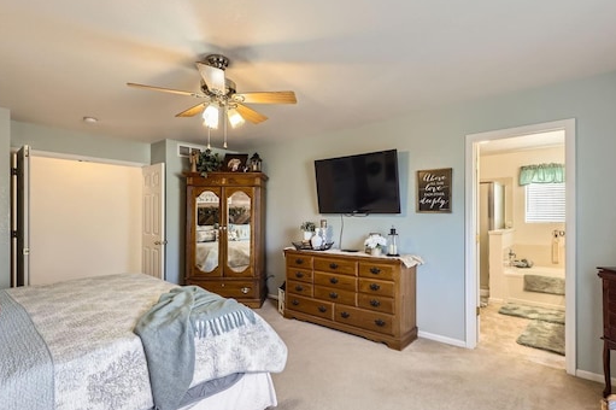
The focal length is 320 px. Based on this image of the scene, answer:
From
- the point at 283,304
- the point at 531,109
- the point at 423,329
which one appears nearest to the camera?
the point at 531,109

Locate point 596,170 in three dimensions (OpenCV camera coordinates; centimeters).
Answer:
(218, -26, 233)

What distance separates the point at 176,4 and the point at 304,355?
2.65m

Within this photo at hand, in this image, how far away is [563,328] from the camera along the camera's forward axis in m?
3.36

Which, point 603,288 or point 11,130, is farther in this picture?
point 11,130

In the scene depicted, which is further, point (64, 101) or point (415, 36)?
point (64, 101)

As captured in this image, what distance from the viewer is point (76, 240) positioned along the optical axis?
17.5 ft

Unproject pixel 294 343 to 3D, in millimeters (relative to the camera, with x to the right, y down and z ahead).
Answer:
(-121, 1352, 3074)

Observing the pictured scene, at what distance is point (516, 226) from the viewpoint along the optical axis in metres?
5.00

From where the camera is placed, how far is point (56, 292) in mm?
2373

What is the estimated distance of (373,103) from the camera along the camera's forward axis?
304 cm

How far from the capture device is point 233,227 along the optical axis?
14.7 ft

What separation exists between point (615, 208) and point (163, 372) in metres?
3.13

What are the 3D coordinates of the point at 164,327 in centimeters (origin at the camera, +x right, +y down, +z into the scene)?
(-71, 61, 161)

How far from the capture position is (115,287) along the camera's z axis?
96.8 inches

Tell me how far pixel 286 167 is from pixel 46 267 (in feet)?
13.1

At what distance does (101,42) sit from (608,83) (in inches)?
137

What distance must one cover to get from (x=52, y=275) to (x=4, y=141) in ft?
9.00

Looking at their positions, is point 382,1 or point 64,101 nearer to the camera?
point 382,1

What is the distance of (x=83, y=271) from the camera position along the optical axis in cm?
540

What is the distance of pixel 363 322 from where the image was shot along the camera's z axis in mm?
3152

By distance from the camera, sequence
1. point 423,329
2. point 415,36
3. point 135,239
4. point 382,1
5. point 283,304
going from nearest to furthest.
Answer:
point 382,1
point 415,36
point 423,329
point 283,304
point 135,239

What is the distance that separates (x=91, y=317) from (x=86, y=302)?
37cm
